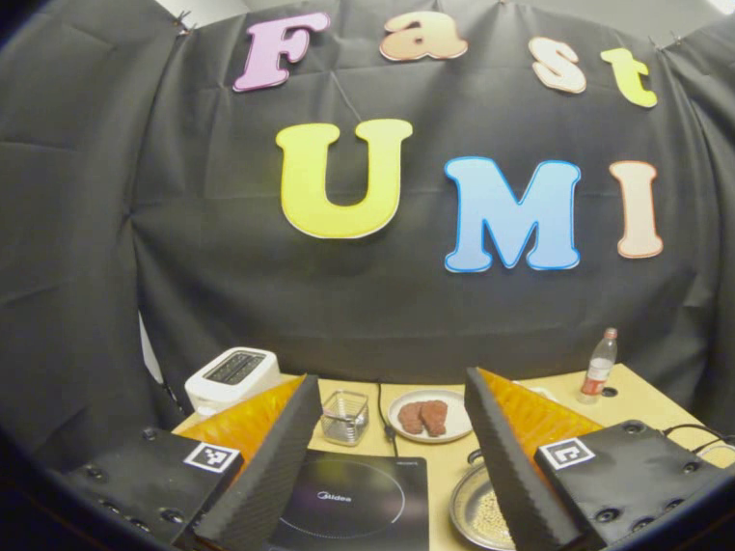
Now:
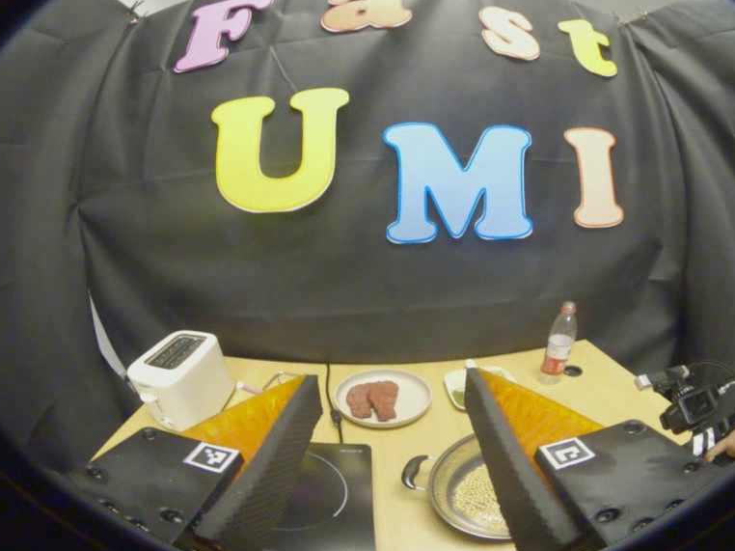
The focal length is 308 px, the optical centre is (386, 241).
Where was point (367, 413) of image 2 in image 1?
[418, 429]
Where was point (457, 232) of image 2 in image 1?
[510, 262]
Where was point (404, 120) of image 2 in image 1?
[464, 153]
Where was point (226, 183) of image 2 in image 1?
[291, 208]
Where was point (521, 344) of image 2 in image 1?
[564, 367]
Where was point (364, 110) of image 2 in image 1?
[424, 141]
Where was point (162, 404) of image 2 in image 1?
hidden
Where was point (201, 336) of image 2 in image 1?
[260, 353]
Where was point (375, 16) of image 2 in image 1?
[432, 46]
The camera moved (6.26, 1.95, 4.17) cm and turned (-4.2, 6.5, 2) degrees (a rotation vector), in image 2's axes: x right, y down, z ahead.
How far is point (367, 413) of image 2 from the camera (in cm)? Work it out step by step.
Match in image 1: (418, 429)
Lens distortion: too large to triangulate
Estimated depth ≈ 56.0 cm
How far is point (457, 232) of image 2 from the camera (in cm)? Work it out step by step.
Match in image 1: (510, 262)
Lens distortion: too large to triangulate
Estimated depth ≈ 74.6 cm
